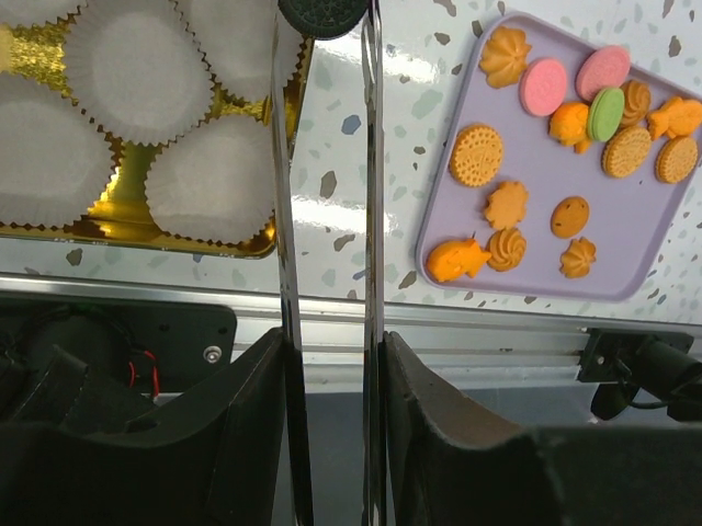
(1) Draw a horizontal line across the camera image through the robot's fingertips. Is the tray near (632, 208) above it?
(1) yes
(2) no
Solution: 1
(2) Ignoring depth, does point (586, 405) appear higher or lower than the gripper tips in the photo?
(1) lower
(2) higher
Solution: 1
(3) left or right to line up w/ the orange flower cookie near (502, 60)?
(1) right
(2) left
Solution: 1
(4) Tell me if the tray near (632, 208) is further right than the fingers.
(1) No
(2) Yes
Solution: 2
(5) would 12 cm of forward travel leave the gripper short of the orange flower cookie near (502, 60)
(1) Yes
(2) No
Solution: 1
